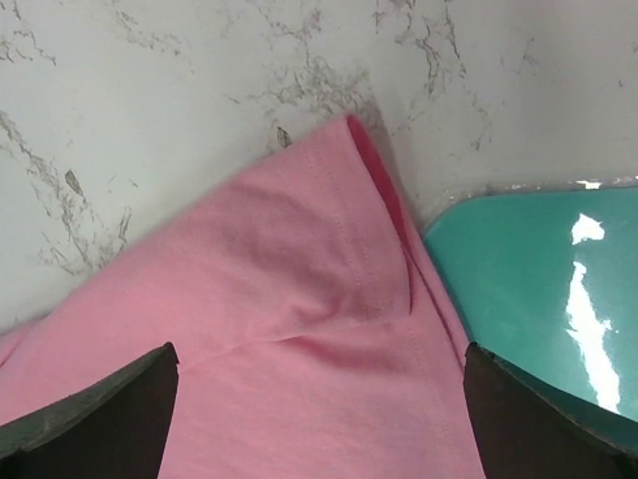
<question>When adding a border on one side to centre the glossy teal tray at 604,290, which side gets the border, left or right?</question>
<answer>right</answer>
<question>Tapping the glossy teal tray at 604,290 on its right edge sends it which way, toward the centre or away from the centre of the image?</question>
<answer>toward the centre</answer>
